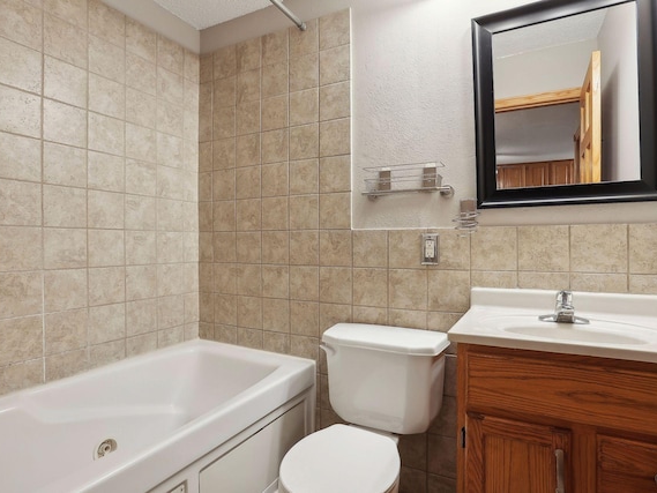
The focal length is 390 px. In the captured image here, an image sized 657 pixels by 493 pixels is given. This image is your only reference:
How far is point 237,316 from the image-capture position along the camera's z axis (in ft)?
7.12

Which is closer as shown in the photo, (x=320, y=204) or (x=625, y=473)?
(x=625, y=473)

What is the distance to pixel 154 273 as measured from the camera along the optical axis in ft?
6.72

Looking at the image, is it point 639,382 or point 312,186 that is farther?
point 312,186

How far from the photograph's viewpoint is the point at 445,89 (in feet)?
5.38

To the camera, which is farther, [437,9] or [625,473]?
[437,9]

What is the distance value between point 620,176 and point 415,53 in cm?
96

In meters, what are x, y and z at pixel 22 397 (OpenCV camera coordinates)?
(-1.14, 0.56, 1.47)

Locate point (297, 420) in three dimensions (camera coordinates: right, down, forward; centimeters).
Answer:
(-14, 80, 178)

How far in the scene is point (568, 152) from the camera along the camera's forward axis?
4.70 ft

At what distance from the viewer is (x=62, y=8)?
1664mm

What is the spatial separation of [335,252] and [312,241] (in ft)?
0.45

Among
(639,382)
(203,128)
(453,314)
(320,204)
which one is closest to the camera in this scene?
(639,382)

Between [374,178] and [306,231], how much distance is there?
0.43 metres

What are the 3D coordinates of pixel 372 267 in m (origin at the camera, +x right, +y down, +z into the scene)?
(0.20, 0.10, 1.78)

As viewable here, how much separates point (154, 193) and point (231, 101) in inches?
26.2

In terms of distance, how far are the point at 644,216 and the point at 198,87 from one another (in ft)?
7.47

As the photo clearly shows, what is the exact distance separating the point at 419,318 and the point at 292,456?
75cm

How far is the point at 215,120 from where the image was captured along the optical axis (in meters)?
2.25

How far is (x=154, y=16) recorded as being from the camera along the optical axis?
6.70 feet

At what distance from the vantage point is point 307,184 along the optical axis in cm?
194

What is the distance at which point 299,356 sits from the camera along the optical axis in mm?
1970

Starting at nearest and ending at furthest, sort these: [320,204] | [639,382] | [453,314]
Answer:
[639,382] < [453,314] < [320,204]
